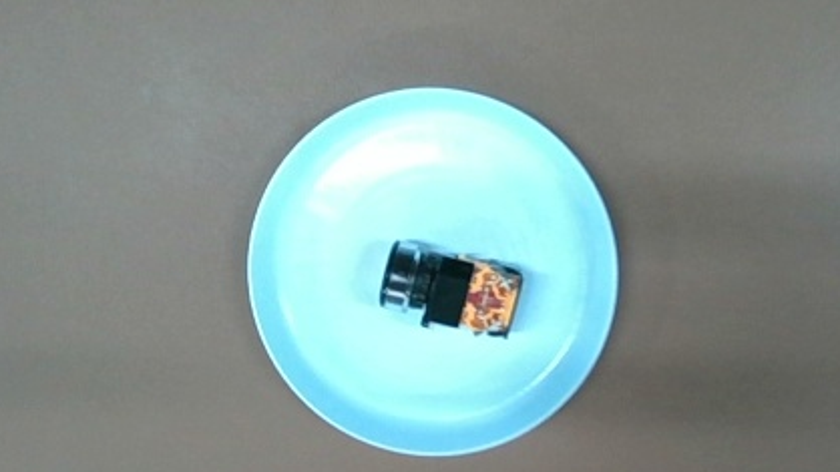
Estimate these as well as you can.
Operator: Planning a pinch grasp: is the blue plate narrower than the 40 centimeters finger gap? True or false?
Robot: true
